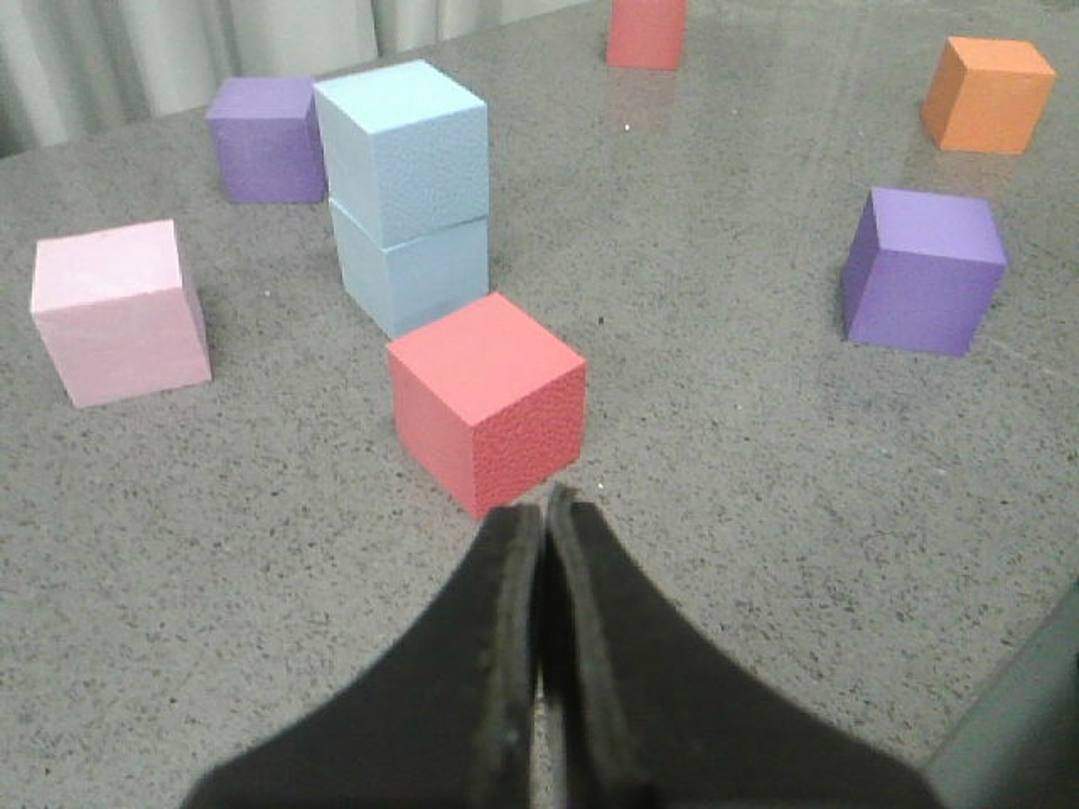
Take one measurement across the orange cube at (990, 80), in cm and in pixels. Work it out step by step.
True size: about 8.1 cm
Opposite edges: (985, 153), (993, 39)
Size in pixels = sqrt((993 - 985)^2 + (153 - 39)^2) = 114 px
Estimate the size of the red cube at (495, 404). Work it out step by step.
True size: about 8.4 cm
Opposite edges: (447, 316), (539, 484)
Size in pixels = sqrt((539 - 447)^2 + (484 - 316)^2) = 192 px
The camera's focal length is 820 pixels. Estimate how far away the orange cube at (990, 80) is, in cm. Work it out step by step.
Depth = focal length * true size / size in pixels = 820 * 8.1 / 114 = 58.3 cm
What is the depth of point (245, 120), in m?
0.50
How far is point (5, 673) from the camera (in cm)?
30.0
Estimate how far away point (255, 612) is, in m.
0.32
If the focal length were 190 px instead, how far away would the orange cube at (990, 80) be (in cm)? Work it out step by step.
Depth = focal length * true size / size in pixels = 190 * 8.1 / 114 = 13.5 cm
